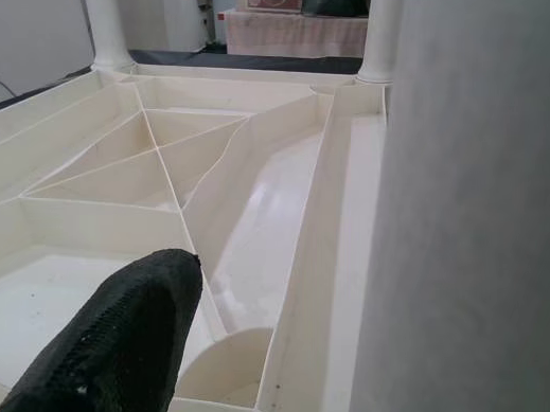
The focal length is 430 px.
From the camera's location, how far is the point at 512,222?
52 millimetres

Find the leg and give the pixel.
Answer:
(501, 216)

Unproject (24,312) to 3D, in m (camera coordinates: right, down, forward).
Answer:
(-0.123, 0.053, 0.220)

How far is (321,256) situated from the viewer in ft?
0.775

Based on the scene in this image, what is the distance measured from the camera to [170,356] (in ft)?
0.262

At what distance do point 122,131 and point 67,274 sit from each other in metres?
0.161

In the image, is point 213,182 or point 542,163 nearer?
point 542,163

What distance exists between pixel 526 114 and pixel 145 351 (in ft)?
0.240

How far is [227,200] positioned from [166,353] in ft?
0.703

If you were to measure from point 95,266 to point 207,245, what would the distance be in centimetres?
6.3

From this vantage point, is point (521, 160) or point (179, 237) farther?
point (179, 237)

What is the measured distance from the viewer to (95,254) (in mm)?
254

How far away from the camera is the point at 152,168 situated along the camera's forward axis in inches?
12.11

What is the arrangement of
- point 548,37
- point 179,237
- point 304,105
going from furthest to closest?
point 304,105 > point 179,237 > point 548,37

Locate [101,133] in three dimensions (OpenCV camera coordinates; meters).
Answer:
(-0.163, -0.068, 0.417)

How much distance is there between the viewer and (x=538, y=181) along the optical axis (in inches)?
2.57

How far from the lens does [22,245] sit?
0.837ft

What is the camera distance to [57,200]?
0.258 meters
